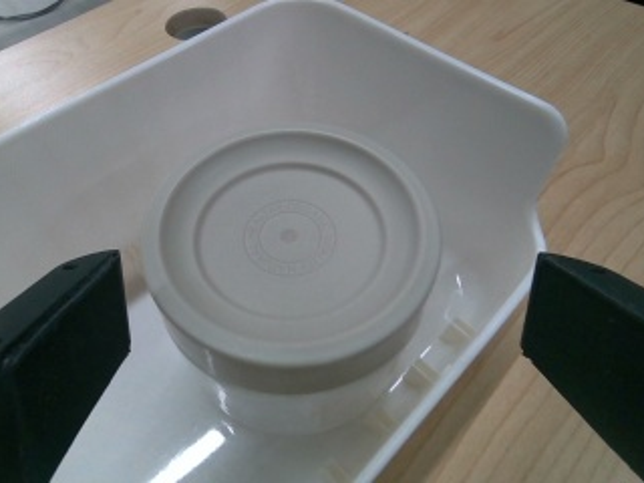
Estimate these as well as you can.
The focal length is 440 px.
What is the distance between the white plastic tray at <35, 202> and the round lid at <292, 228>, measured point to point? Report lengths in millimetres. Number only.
98
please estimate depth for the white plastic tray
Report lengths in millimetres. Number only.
155
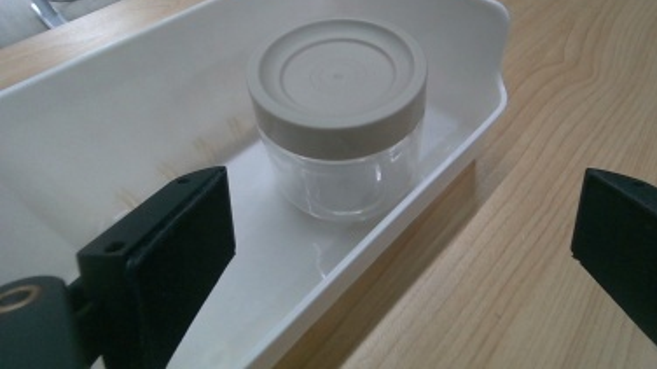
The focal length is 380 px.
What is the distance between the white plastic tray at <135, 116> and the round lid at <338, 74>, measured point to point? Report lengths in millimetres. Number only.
113
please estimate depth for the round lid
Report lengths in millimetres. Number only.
171
